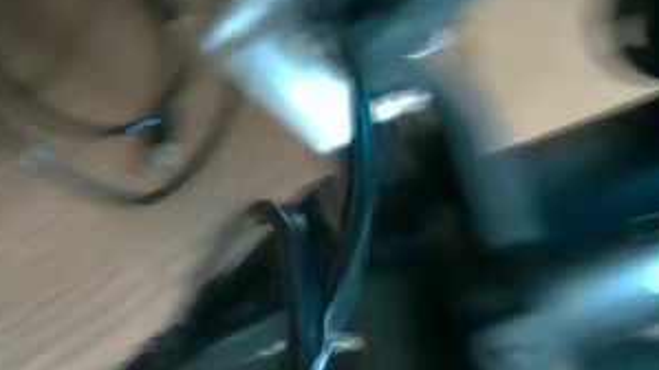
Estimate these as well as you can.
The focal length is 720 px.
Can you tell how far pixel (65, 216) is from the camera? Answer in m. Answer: 0.309 metres.
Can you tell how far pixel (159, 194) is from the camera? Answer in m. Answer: 0.361 metres.
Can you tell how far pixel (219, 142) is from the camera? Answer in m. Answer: 0.407 metres.
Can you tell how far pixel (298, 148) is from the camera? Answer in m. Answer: 0.479 metres.
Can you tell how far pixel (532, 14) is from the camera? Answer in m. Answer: 0.792 metres.
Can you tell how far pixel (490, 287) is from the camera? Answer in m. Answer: 0.150 metres.
